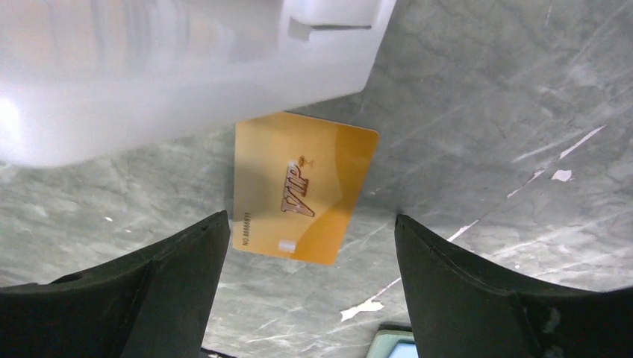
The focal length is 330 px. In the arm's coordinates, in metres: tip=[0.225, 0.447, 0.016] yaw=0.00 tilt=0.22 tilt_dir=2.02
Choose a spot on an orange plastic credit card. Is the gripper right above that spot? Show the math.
Orange plastic credit card: at (304, 154)
Where the gripper would land: (310, 214)
Error right in the image ≈ -0.001 m
Error up in the image ≈ 0.033 m
Image right, in the arm's axes = (cos(yaw), sin(yaw)) = (cos(0.00), sin(0.00)) = (1.000, 0.000)
Image up, in the arm's axes = (-sin(yaw), cos(yaw)) = (0.000, 1.000)
Move = error right × image right + error up × image up = -0.001 × (1.000, 0.000) + 0.033 × (0.000, 1.000) = (-0.001, 0.033) m
Target = tip + move = (0.225, 0.447) + (-0.001, 0.033) = (0.224, 0.480) m
Length of the move = √((-0.001)² + 0.033²) = 0.033 m
Lined up (within 0.02 m)? 0.033 ≥ 0.02, so no
